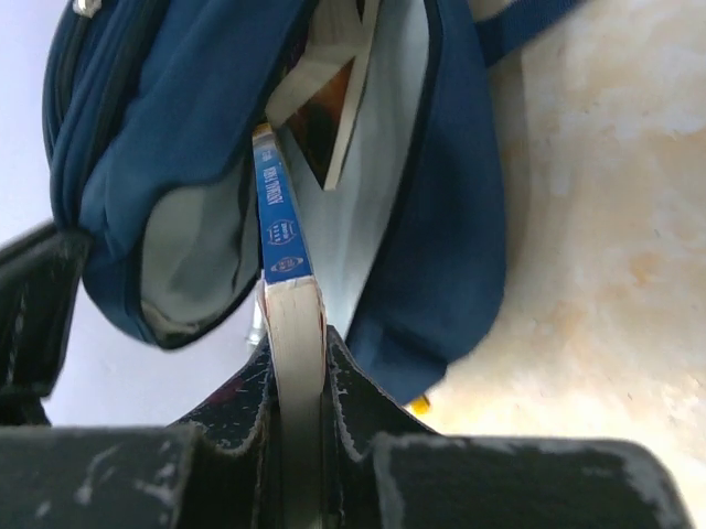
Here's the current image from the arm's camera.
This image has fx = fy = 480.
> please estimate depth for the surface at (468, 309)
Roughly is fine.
~9 inches.
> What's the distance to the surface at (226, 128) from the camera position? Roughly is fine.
~8 inches.
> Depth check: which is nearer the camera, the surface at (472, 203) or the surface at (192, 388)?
The surface at (472, 203).
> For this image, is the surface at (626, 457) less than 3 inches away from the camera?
Yep.
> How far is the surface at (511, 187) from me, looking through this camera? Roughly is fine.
~10 inches.
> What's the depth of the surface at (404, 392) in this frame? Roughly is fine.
~10 inches.
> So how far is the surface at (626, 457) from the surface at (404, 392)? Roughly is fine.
~9 inches.
